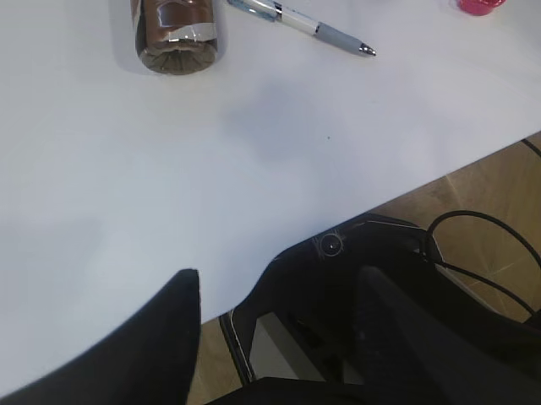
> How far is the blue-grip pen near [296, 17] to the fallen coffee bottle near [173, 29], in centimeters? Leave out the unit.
11.5
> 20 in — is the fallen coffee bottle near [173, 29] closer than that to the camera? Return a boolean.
True
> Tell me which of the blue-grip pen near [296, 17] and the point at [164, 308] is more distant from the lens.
blue-grip pen near [296, 17]
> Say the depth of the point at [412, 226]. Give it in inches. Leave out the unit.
44.8
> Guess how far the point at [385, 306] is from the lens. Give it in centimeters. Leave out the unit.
9.3
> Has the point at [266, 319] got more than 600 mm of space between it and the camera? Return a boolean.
True
